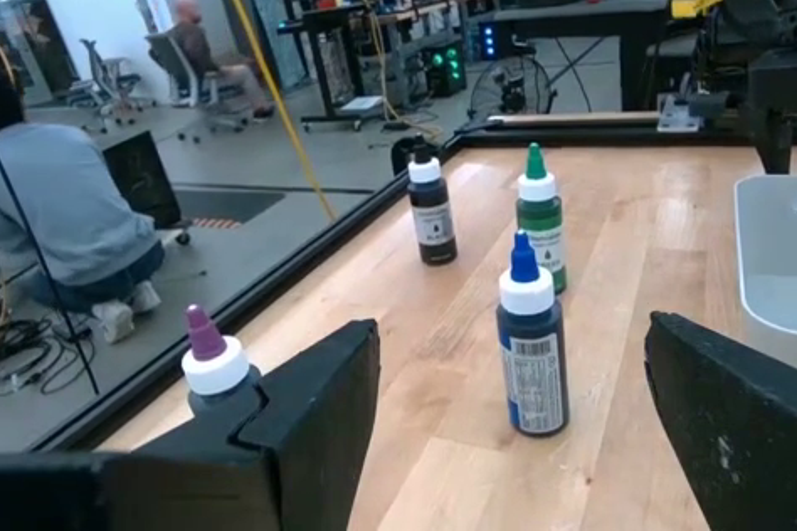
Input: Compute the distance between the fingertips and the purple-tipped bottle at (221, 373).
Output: 0.191 metres.
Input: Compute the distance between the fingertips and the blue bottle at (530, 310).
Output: 0.167 metres.
